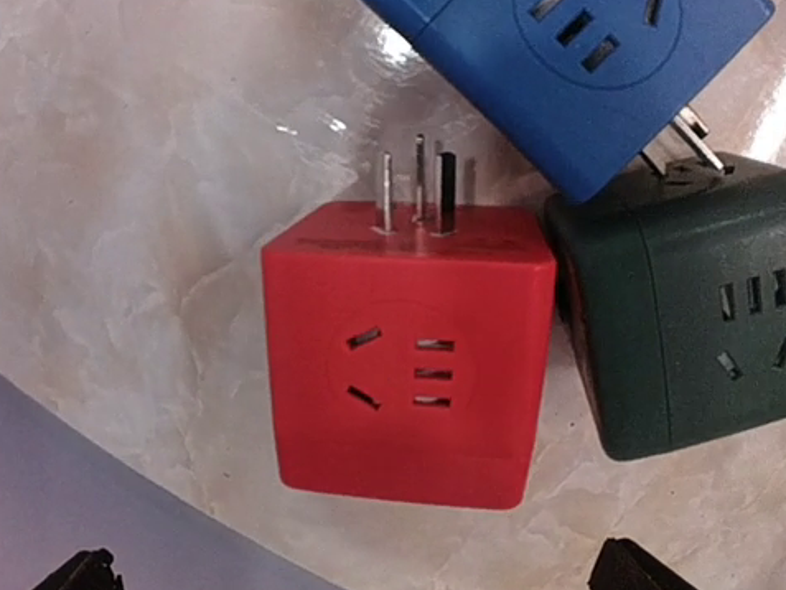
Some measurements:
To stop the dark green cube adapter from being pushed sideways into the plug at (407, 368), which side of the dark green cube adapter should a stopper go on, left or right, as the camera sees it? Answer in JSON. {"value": "left"}
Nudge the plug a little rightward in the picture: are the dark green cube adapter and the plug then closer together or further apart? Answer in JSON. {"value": "closer together"}
